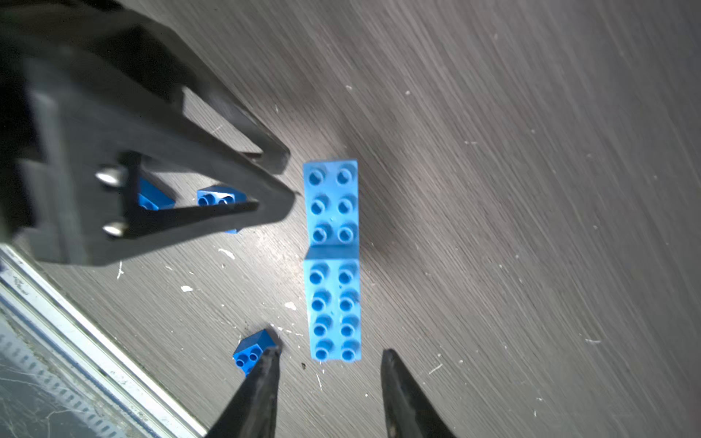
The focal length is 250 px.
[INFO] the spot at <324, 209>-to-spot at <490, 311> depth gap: 81mm.
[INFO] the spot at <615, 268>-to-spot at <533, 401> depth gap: 42mm.
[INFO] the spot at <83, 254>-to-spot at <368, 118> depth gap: 101mm.
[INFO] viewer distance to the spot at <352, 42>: 172mm.
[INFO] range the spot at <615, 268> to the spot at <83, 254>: 330mm.
